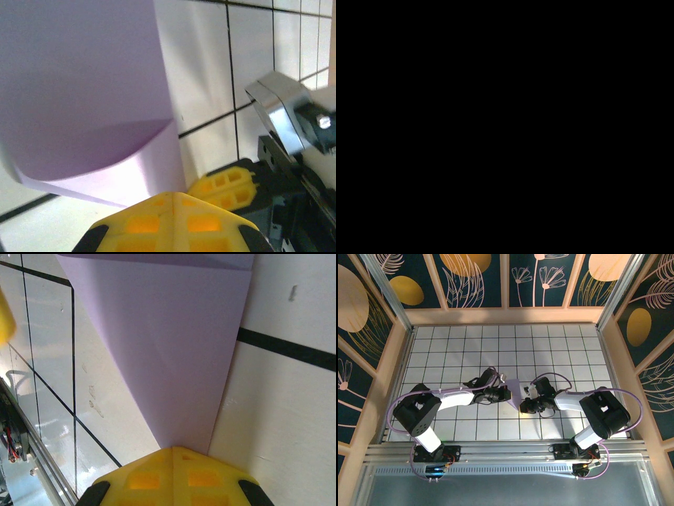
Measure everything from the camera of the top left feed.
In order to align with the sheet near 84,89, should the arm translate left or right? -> The answer is left.
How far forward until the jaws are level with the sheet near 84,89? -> 1.5 in in the pointing direction.
